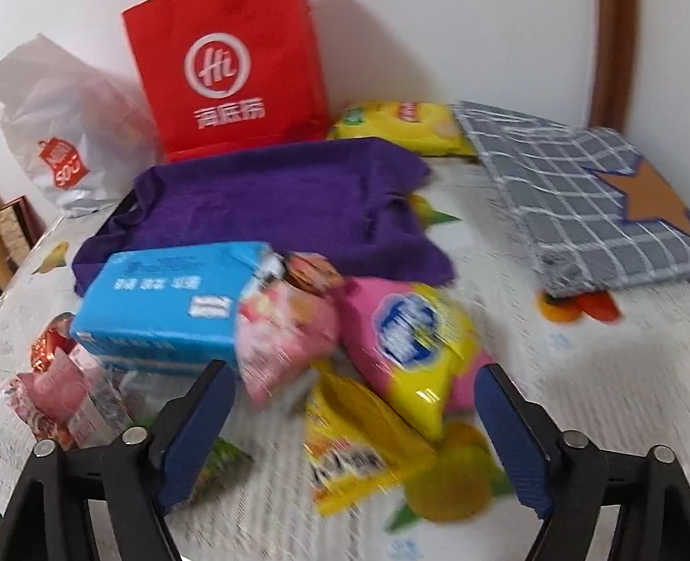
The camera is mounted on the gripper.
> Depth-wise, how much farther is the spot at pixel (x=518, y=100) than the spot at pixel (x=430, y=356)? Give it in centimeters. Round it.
29
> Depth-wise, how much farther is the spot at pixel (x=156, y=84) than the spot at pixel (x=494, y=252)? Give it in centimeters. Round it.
6
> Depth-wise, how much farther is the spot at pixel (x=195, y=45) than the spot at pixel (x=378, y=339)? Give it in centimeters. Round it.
14
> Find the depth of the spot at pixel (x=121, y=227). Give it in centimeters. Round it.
36
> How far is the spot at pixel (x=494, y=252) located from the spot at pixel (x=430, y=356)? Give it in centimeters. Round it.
16
